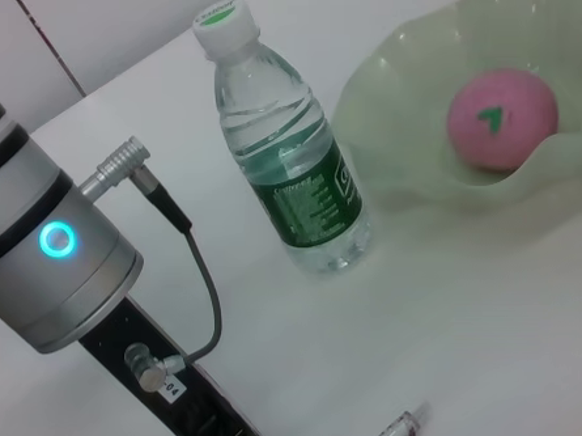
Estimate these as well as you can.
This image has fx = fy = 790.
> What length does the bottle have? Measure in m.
0.183
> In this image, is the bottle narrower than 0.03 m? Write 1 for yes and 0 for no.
0
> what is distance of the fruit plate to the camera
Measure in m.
0.578
